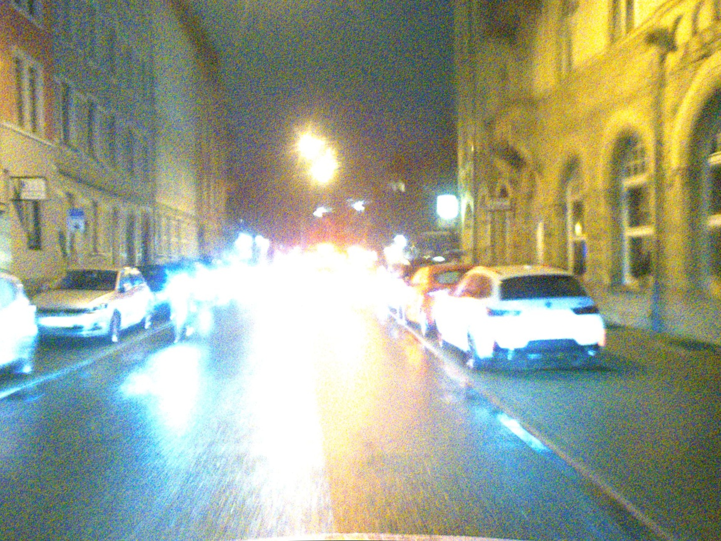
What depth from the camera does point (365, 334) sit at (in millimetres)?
16067

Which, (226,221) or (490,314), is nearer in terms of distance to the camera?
(490,314)

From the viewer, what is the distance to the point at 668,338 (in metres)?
12.0

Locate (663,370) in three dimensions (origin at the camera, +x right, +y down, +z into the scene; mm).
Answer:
(3947, 1240, 9578)

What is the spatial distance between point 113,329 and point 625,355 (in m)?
9.73

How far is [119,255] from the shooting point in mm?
31370

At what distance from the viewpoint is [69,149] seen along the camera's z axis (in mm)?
25186

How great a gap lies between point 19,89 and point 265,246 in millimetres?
44243

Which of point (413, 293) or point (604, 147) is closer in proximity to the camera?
point (604, 147)

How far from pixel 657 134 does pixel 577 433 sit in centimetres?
802

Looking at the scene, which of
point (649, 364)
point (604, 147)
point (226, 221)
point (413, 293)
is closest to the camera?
point (649, 364)

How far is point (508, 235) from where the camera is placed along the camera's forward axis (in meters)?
25.2

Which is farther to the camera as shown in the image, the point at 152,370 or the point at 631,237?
the point at 631,237

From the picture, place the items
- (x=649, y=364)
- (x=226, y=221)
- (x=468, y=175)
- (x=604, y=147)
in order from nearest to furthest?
(x=649, y=364)
(x=604, y=147)
(x=468, y=175)
(x=226, y=221)

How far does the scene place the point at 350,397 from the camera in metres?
8.60

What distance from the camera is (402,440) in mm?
6704

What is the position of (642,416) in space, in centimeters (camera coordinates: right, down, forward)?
(281, 139, 732)

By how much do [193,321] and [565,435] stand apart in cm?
1031

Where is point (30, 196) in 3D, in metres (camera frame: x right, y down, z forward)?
(-9.36, -1.99, 20.43)

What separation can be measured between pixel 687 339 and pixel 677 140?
3.21 meters

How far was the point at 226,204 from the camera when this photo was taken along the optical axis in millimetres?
63936

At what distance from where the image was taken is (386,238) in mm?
67931

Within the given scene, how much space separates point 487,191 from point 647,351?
16.5 m
